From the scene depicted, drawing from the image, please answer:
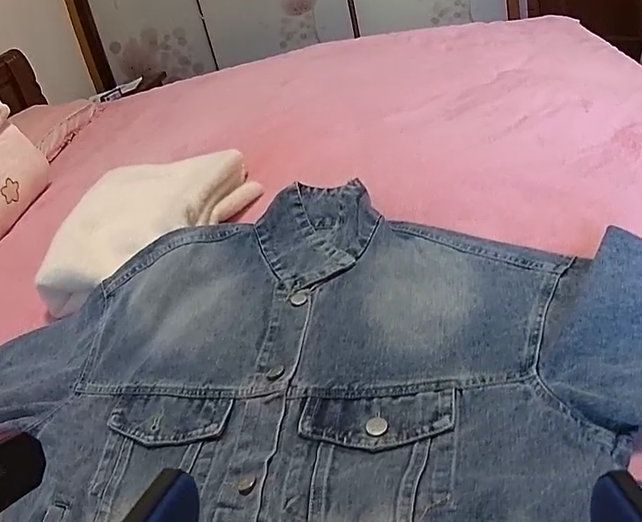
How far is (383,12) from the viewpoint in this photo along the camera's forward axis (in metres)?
2.041

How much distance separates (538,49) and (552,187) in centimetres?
72.3

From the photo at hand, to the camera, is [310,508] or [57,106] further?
[57,106]

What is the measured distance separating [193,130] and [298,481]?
0.987 m

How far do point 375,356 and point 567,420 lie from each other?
17.5cm

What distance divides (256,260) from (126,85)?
1988 millimetres

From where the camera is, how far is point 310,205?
63.9 centimetres

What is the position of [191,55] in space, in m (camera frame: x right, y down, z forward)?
(-0.676, -1.045, 2.298)

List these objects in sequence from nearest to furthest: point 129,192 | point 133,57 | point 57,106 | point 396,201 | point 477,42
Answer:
point 396,201, point 129,192, point 477,42, point 57,106, point 133,57

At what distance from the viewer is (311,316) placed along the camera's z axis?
483mm

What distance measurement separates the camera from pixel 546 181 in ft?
1.889

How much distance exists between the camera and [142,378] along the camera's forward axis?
0.474 m

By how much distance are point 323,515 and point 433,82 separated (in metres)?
0.923

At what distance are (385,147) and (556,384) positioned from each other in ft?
1.683

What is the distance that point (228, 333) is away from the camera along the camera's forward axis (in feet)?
1.635

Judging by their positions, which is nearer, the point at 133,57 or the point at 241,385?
the point at 241,385

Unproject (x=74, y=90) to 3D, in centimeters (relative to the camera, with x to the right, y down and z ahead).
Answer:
(-127.8, -90.2, 220.6)

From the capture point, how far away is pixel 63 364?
539mm

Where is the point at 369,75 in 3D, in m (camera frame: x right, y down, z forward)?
(0.104, -0.453, 1.136)

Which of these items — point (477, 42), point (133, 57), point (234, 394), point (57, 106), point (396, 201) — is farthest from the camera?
point (133, 57)

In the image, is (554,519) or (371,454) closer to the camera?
(554,519)

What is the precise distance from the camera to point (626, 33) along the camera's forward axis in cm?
234.8

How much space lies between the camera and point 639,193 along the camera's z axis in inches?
20.04
